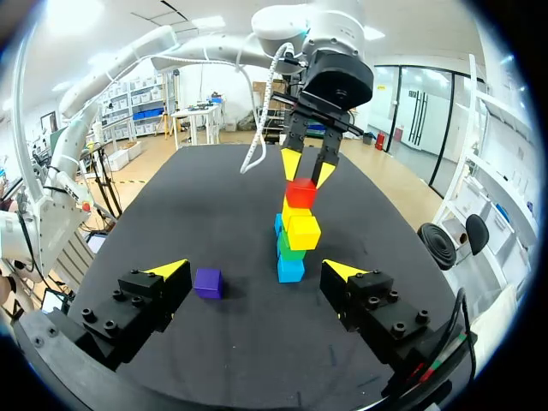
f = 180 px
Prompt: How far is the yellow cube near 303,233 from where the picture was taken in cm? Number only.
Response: 19.2

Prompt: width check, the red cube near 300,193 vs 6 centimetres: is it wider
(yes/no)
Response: no

